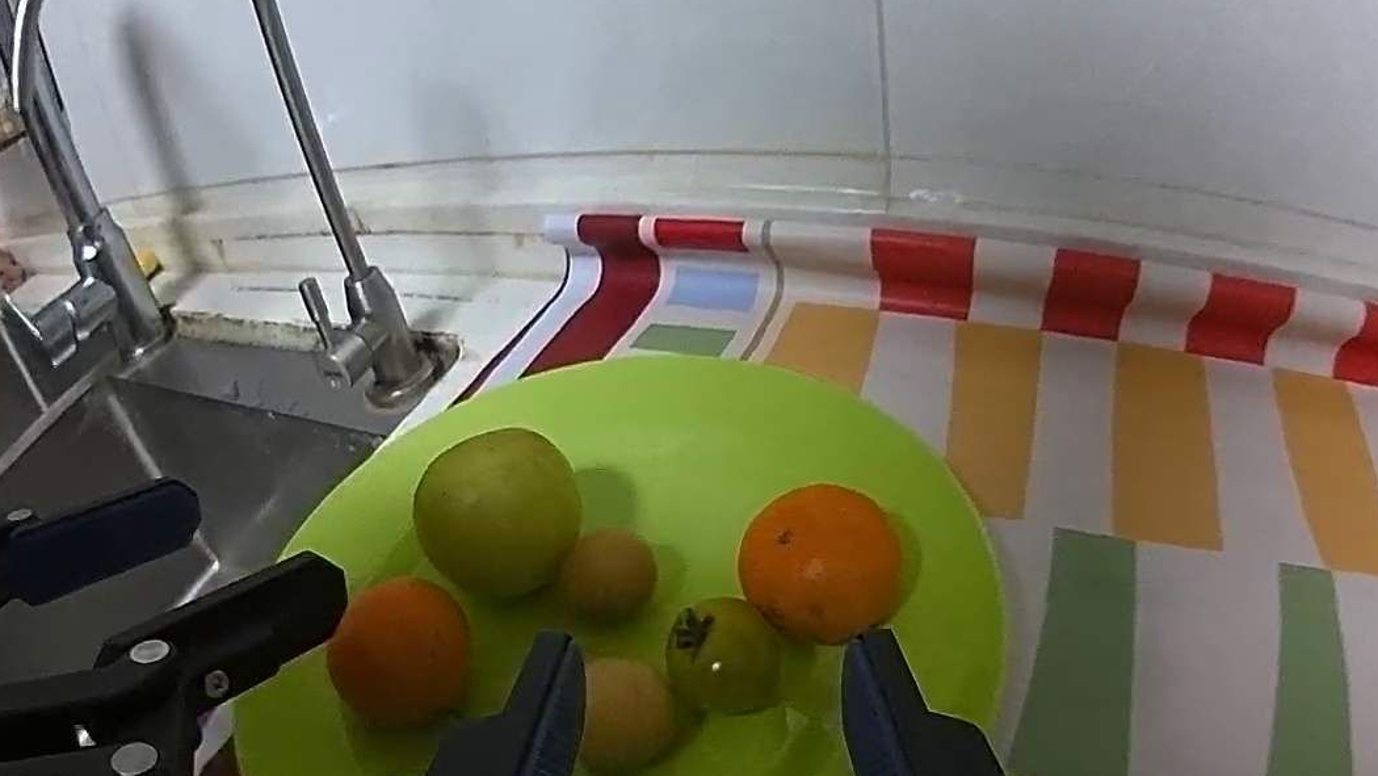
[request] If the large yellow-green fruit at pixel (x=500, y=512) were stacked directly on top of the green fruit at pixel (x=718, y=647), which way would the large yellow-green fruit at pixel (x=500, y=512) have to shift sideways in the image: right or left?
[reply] Right
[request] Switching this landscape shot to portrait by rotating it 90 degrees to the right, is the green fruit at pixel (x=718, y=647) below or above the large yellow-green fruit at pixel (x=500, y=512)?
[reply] Below
